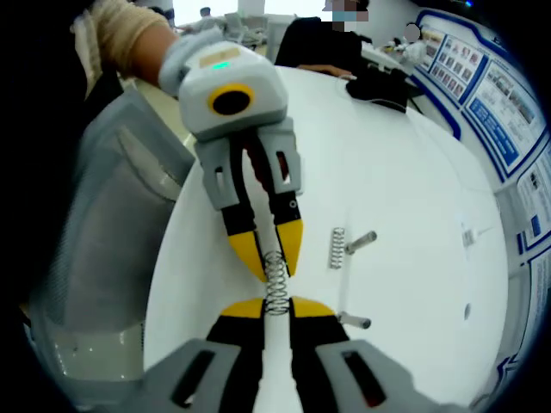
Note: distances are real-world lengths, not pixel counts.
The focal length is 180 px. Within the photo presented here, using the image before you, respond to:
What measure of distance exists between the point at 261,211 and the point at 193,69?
0.605ft

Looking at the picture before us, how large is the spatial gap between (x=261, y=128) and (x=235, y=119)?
0.027 m

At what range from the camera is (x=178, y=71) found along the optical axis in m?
0.077

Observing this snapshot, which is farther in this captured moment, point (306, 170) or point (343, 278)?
point (306, 170)

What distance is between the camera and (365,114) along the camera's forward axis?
0.377 metres

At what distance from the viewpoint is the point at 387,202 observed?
0.263 m

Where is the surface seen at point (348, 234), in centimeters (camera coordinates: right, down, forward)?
(9.5, 3.0, 23.3)

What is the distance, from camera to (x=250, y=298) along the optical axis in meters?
0.188

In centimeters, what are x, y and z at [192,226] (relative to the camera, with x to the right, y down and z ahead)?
(-11.2, 1.9, 21.8)

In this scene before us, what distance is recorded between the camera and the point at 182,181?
0.862 ft

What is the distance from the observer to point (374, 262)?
21.8cm

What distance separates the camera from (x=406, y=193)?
0.278 metres

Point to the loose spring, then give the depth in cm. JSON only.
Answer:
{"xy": [337, 246], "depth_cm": 22.2}

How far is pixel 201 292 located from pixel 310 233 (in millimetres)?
154

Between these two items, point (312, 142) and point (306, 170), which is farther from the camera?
point (312, 142)

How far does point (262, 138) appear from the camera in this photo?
0.134 metres

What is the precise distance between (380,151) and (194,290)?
39.9cm

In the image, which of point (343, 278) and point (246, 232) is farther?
point (343, 278)
